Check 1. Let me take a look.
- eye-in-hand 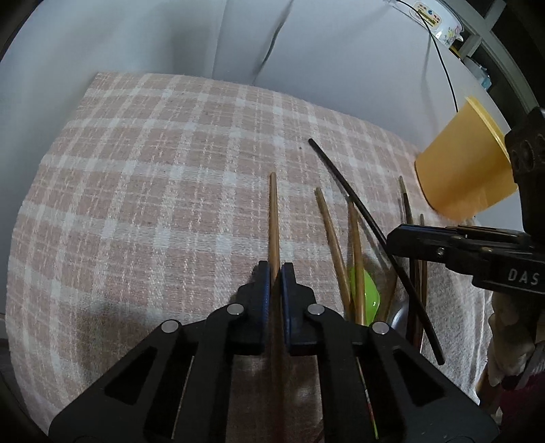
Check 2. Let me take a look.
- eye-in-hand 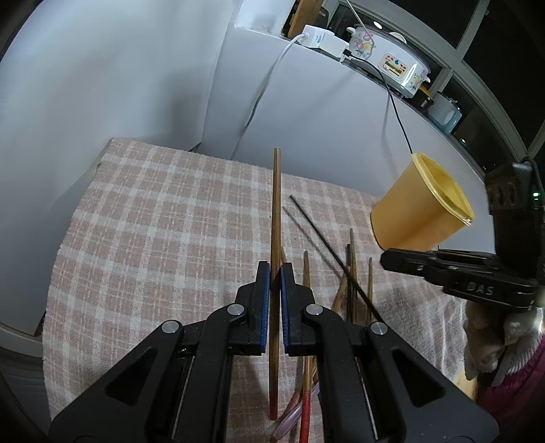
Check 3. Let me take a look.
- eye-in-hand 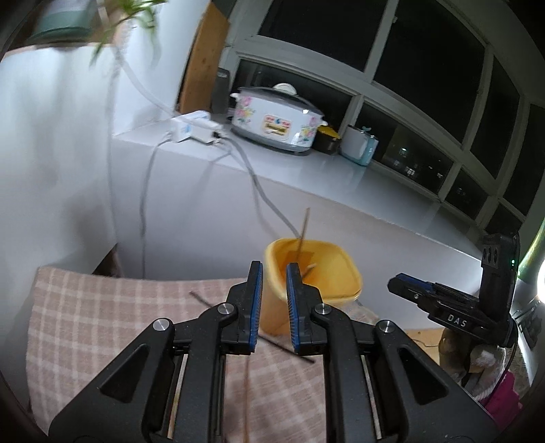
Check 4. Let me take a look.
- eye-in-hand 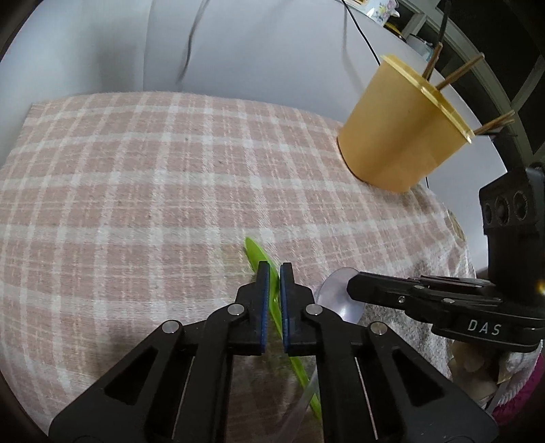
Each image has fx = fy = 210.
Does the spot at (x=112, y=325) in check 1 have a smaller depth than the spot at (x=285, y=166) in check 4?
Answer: Yes
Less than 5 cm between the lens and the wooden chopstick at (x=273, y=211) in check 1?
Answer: No
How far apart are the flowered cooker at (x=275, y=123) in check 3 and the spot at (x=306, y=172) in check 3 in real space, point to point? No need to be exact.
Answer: 17 cm
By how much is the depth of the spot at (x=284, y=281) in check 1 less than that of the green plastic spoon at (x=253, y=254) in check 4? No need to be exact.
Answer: 5 cm
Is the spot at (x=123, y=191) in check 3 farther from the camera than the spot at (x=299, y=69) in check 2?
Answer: Yes
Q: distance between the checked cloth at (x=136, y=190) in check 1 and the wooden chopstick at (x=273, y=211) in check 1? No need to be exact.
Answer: 9 cm
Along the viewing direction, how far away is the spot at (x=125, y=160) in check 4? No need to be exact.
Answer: 15 cm
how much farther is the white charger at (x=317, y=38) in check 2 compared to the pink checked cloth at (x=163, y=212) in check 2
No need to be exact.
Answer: 10 cm
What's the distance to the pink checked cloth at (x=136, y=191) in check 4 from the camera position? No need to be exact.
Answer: 14 cm
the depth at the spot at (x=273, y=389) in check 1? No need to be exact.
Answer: 8 cm
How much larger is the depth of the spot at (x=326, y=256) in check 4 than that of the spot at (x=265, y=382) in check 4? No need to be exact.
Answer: 8 cm
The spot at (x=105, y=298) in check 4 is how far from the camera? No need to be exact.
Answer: 9 cm
